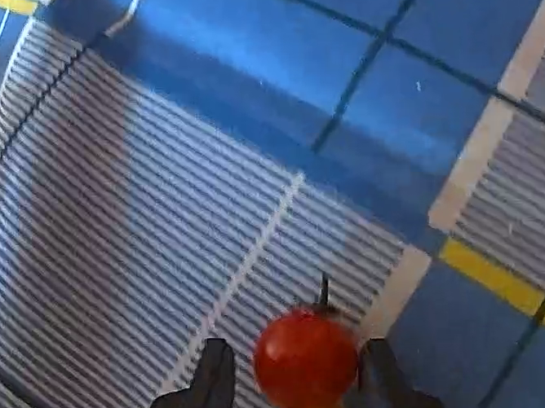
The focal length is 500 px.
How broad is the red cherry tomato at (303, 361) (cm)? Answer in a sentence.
A gripper closing on the red cherry tomato at (303, 361) needs an opening of about 2.5 cm.
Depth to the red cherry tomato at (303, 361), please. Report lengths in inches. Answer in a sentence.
Looking through the camera, the red cherry tomato at (303, 361) is about 4.4 in away.
